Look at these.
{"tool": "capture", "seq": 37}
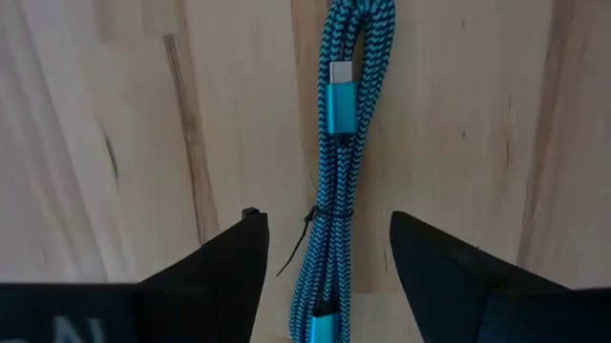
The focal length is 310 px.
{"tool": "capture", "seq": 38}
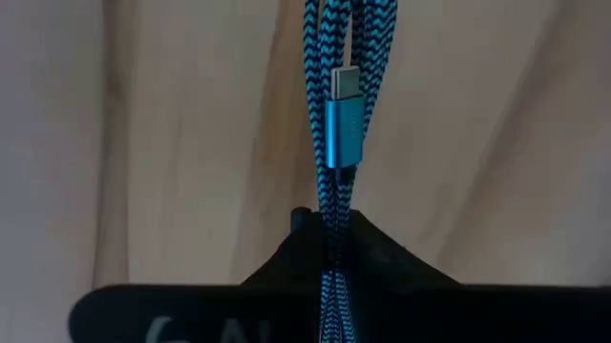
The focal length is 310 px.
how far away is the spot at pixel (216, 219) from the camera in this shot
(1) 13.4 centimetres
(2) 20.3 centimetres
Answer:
1
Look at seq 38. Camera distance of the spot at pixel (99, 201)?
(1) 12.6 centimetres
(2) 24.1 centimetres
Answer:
1
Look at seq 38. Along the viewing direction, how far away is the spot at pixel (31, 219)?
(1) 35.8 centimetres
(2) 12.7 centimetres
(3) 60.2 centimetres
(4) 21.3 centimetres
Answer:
2
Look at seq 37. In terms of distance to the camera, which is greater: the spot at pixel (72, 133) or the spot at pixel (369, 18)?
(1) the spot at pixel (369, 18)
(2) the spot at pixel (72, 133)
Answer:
2
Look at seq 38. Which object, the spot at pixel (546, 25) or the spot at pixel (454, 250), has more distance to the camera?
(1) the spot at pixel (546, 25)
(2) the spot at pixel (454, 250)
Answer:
2
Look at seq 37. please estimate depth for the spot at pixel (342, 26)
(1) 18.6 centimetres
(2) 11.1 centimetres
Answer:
2
